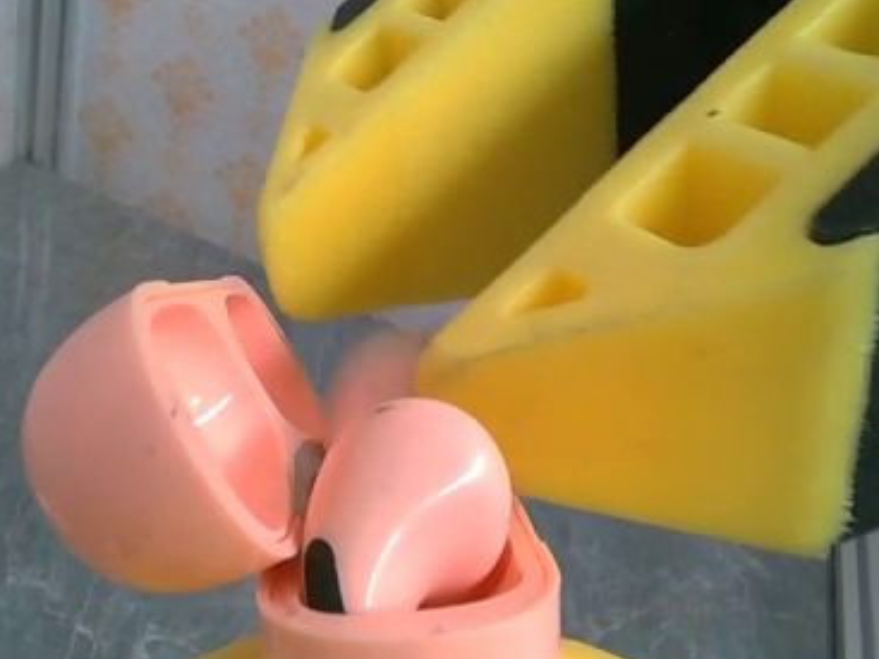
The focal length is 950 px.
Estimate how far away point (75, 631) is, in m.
0.439
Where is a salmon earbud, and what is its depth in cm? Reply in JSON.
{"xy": [405, 533], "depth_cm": 6.3}
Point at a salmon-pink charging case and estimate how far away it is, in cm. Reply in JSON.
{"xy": [171, 415], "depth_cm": 5.6}
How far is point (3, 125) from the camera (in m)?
0.805
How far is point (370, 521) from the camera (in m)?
0.063
